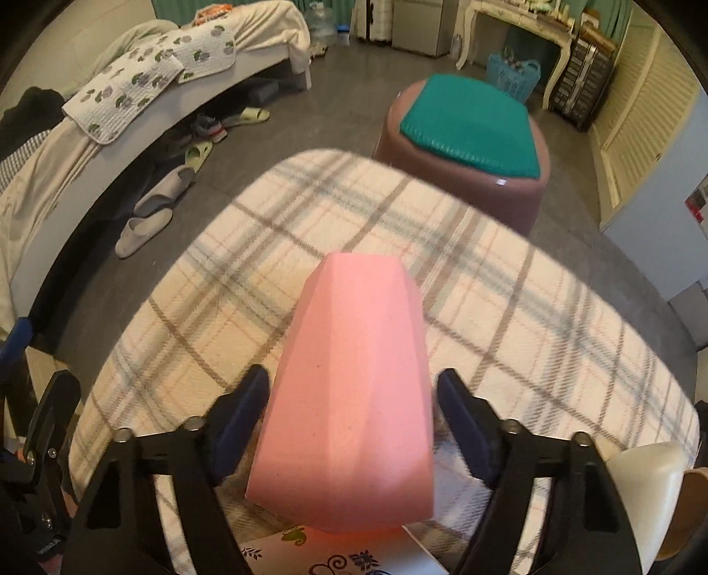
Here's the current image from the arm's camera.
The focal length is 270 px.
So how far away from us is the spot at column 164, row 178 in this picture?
760 mm

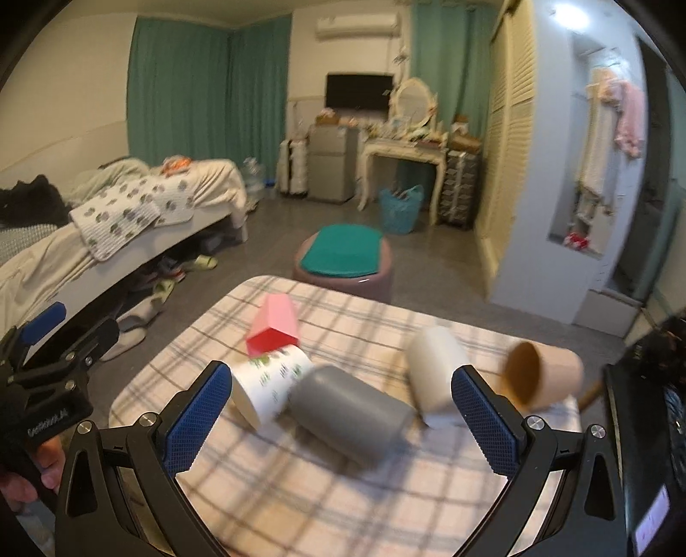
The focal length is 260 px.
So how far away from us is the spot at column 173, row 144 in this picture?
2220 mm

